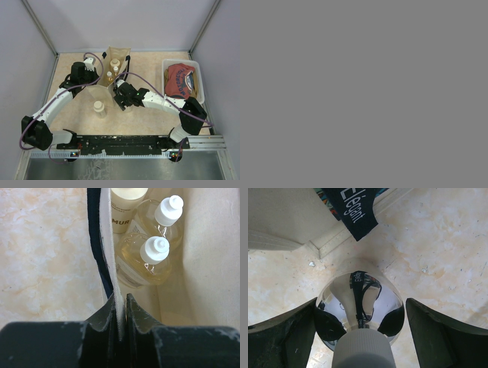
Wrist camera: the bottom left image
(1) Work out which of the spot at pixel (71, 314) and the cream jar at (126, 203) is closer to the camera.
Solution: From the camera's viewpoint, the closer of the spot at pixel (71, 314) and the cream jar at (126, 203) is the cream jar at (126, 203).
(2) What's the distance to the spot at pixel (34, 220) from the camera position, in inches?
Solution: In this image, the depth of the spot at pixel (34, 220) is roughly 12.8 inches.
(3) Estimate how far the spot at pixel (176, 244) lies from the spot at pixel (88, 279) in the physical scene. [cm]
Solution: The estimated distance from the spot at pixel (176, 244) to the spot at pixel (88, 279) is 19.8 centimetres.
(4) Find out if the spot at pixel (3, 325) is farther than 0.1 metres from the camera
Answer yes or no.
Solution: Yes.
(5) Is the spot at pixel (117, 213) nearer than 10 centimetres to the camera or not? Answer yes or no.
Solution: No.
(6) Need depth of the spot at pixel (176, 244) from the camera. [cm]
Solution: The z-distance from the camera to the spot at pixel (176, 244) is 21.3 centimetres.
